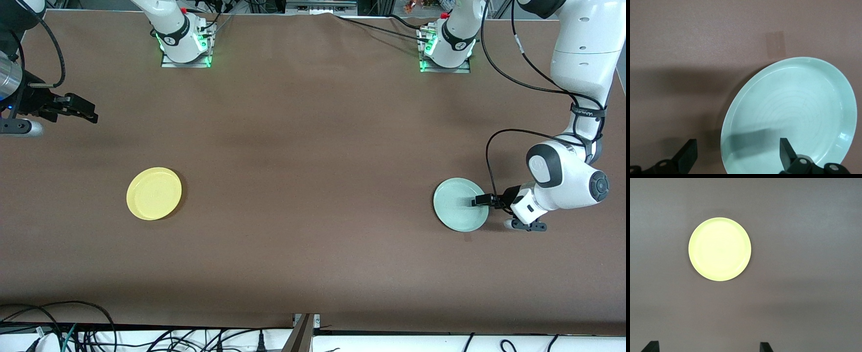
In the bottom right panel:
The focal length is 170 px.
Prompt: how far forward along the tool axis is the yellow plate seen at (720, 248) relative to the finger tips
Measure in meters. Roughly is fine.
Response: approximately 0.37 m

